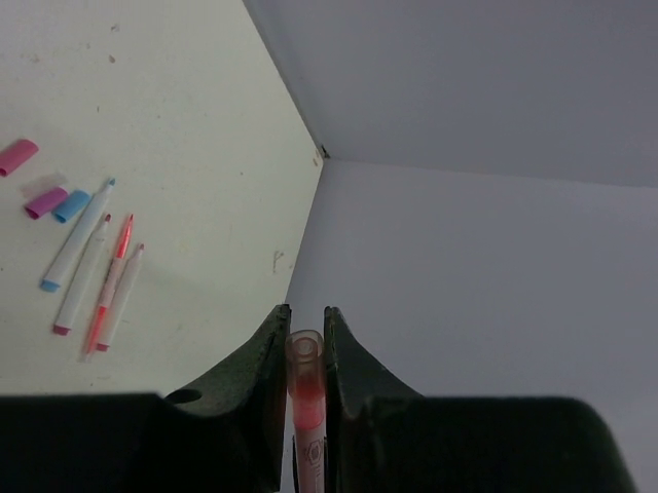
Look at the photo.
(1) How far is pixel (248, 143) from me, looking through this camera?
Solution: Approximately 586 mm.
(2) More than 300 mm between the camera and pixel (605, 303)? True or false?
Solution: true
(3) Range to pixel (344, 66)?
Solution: I'd estimate 650 mm.
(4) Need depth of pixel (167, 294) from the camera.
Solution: It's about 471 mm away.
